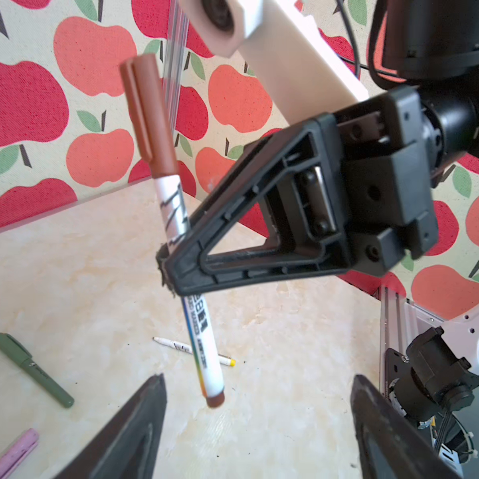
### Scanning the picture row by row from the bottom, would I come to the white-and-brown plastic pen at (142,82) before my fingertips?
No.

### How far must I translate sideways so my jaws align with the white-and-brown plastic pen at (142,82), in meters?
Roughly 0.039 m left.

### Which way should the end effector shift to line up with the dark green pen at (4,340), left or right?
Left, as far as I can tell.

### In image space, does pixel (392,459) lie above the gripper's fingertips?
No.

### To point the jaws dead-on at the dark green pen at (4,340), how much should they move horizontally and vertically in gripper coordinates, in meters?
Aligning the claw with the dark green pen at (4,340) in gripper coordinates takes 0.319 m left and 0.178 m down.

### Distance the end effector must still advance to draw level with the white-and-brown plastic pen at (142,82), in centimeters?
4.6 cm.

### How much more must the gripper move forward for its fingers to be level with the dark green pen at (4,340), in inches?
The dark green pen at (4,340) is 7.5 in ahead.

